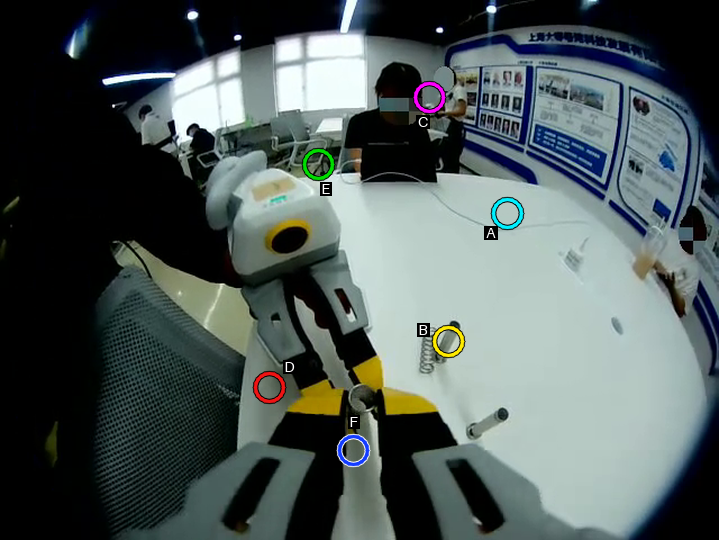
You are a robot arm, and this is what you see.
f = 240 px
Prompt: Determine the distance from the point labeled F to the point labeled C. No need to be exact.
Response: 4790 millimetres.

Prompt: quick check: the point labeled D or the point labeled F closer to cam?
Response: The point labeled F.

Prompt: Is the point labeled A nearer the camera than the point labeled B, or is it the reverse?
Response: The point labeled B.

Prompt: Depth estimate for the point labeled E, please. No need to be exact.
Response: 1973 millimetres.

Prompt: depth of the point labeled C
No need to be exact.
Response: 3274 millimetres.

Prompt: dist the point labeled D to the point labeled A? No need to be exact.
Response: 625 millimetres.

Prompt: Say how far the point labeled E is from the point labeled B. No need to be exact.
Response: 2135 millimetres.

